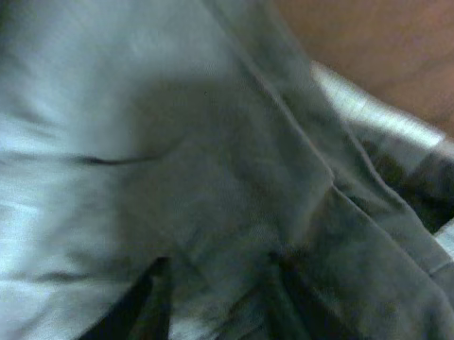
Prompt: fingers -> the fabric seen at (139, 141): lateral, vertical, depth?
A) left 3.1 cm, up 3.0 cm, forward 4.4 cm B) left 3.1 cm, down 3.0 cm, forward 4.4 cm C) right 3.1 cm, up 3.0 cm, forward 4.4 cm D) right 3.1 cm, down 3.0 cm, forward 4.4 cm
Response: A

